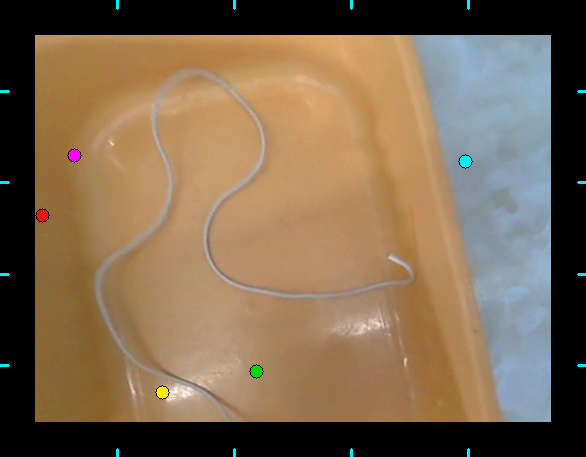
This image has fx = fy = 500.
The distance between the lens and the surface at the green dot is 0.224 m.
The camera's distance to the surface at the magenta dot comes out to 0.234 m.
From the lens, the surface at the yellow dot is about 0.224 m away.
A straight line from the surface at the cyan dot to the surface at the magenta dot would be 0.183 m long.
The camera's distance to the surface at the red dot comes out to 0.206 m.
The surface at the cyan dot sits 0.237 m from the camera.
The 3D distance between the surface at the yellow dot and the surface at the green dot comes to 0.045 m.
